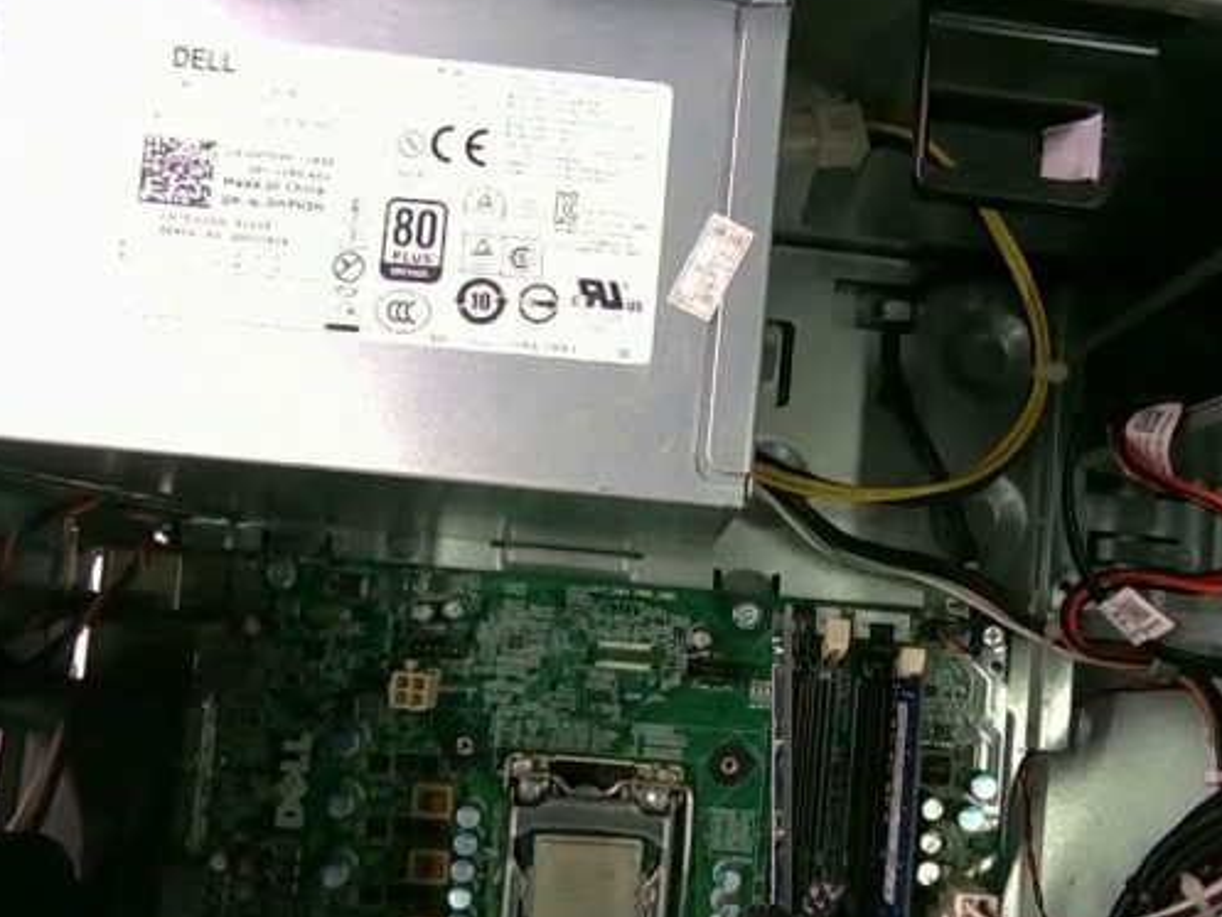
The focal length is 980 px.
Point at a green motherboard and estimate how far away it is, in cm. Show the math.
Location: (473, 802)
Endpoints: (184, 846), (766, 885)
Span in pixels = sqrt((766 - 184)^2 + (885 - 846)^2) = 583 px
Actual span: about 16.3 cm
Distance from the camera = focal length * actual span / span in pixels = 980 * 16.3 / 583 = 27.4 cm
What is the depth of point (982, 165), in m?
0.153
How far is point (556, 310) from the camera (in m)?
0.141
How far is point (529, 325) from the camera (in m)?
0.140
